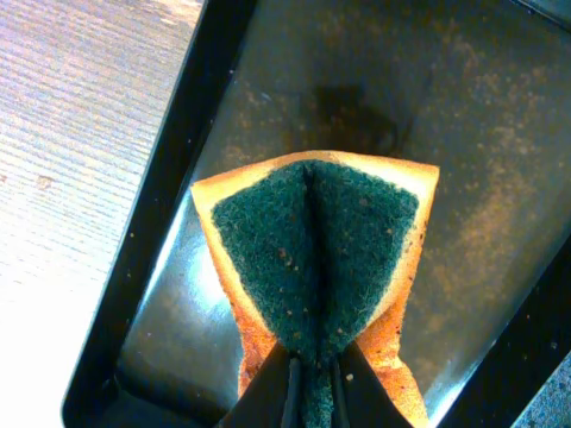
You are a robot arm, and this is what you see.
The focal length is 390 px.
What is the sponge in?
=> The sponge is in a dark tray.
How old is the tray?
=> I can't tell the tray's age from a photo.
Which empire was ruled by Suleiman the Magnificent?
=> The Ottoman Empire
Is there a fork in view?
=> No, there isn't.
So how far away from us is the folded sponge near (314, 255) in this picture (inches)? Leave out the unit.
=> 3.4
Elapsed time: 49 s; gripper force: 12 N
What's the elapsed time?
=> The elapsed time is 49 s.
